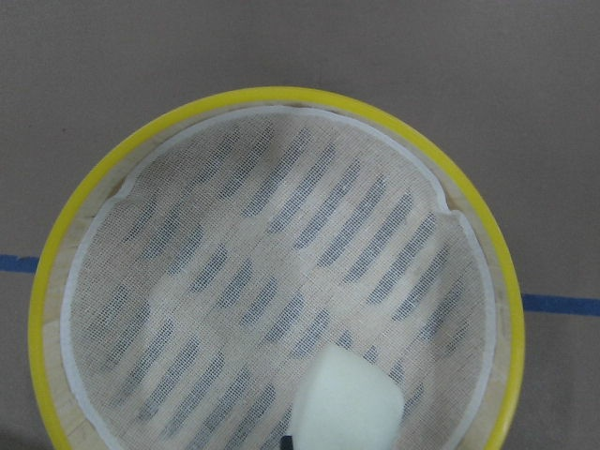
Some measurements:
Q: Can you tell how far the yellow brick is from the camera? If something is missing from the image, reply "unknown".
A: unknown
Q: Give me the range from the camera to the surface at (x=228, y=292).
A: 231 mm
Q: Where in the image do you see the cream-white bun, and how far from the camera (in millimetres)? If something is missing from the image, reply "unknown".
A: (x=347, y=403), 163 mm
